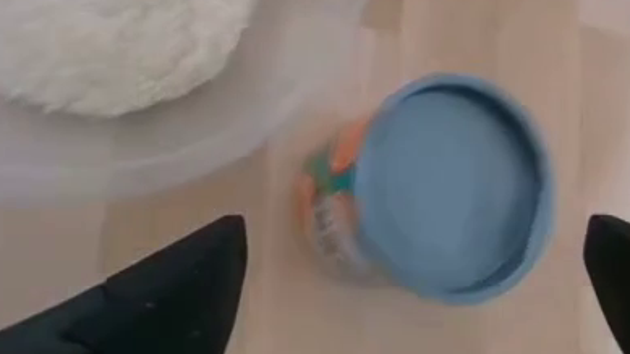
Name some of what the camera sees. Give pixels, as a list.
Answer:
- clear bowl [76, 2]

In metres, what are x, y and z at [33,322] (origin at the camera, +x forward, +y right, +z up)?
(0.070, -0.035, -0.018)

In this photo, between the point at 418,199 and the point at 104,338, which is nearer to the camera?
the point at 104,338

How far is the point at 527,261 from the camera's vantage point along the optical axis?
145 millimetres

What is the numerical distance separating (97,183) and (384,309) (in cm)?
10.5

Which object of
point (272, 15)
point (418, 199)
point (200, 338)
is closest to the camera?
point (200, 338)

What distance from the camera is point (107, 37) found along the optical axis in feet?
0.522

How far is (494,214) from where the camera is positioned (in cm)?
14.5

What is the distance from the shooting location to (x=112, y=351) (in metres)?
0.067

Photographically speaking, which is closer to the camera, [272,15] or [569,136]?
[272,15]

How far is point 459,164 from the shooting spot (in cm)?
14.3

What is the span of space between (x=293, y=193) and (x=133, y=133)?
0.186 feet

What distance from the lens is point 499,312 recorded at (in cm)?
20.7

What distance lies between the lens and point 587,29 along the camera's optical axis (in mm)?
240

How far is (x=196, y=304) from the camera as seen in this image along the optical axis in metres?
0.089

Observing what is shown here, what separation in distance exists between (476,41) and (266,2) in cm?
9.2

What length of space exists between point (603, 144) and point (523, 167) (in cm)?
11.2

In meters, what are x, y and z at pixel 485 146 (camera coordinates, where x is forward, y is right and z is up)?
(0.147, 0.049, 0.009)
